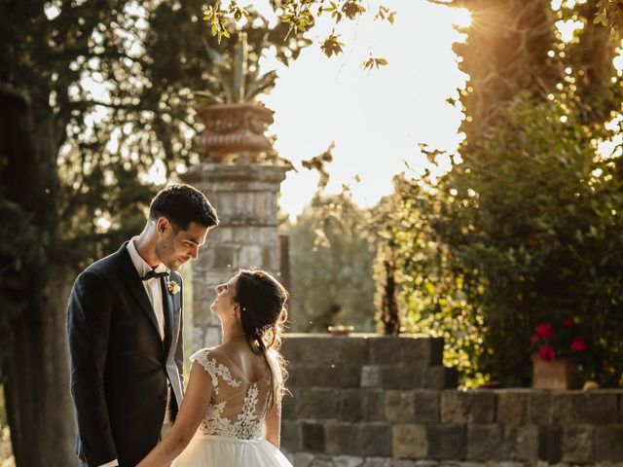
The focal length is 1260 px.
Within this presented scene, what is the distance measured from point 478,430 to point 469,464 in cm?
25

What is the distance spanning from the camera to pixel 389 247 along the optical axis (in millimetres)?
9719

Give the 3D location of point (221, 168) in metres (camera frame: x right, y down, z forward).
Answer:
(-0.67, -0.48, 9.38)

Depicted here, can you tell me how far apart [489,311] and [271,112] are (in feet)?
7.35

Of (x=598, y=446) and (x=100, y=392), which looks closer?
(x=100, y=392)

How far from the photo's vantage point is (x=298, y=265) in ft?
88.9

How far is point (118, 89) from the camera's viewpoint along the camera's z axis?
1205 cm

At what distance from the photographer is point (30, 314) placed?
1152 cm

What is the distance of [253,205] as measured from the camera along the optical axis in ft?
30.8

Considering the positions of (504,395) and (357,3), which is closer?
(357,3)

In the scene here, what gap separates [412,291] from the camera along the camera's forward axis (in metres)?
10.0

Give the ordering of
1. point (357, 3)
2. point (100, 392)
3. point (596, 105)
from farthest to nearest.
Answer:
point (596, 105) → point (357, 3) → point (100, 392)

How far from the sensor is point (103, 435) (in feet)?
13.2

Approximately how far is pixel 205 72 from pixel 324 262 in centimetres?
1506

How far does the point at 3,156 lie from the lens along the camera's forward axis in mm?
11773

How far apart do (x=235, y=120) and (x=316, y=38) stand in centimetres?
434

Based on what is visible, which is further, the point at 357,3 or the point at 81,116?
the point at 81,116

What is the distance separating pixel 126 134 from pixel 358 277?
14.8 m

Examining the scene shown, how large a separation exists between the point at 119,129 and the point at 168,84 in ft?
2.12

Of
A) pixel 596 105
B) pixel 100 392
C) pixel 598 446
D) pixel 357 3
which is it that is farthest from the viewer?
pixel 596 105

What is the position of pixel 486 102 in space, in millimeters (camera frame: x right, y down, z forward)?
(1435, -1075, 10344)

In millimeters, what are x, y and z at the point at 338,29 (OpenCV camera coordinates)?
(115, -878, 5422)

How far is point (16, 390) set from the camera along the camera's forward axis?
11773 mm
